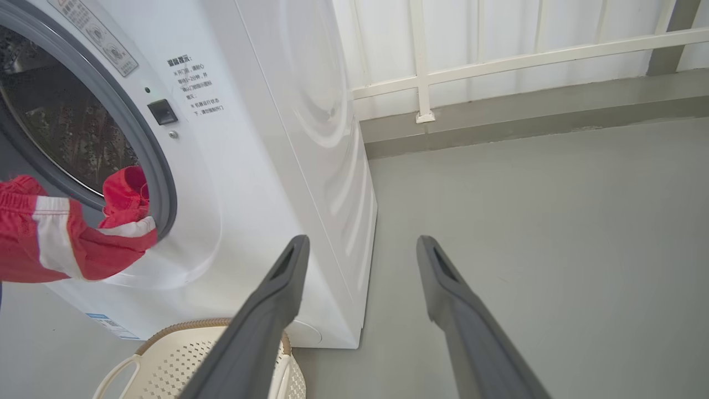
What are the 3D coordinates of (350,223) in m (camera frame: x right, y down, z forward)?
(-0.005, 0.043, 0.481)

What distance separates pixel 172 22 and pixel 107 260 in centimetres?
28.3

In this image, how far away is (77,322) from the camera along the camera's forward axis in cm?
73.7

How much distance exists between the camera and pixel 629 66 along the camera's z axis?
2.932 ft

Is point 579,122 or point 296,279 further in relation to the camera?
point 579,122

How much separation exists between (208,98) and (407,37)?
2.902 ft

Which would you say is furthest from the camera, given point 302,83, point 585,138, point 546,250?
point 585,138

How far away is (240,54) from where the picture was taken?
219mm

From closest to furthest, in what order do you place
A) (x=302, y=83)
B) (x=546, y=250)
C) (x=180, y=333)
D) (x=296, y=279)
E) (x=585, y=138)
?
1. (x=296, y=279)
2. (x=302, y=83)
3. (x=180, y=333)
4. (x=546, y=250)
5. (x=585, y=138)

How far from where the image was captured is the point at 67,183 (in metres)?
0.419

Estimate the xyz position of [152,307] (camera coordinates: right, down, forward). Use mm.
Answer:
(-352, 189, 467)

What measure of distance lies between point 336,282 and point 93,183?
0.445 m

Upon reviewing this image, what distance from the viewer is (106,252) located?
31.0 centimetres

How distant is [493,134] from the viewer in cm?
90.6

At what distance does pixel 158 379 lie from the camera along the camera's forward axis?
443 mm

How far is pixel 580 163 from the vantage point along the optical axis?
0.716 m

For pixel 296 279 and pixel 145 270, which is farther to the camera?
pixel 145 270

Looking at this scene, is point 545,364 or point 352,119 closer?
point 545,364

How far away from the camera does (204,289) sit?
401mm

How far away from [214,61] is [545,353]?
1.824 ft

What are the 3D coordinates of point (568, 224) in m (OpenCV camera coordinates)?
(0.463, 0.054, 0.576)

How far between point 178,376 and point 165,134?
445 millimetres

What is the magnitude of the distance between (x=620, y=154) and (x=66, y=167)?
1213mm
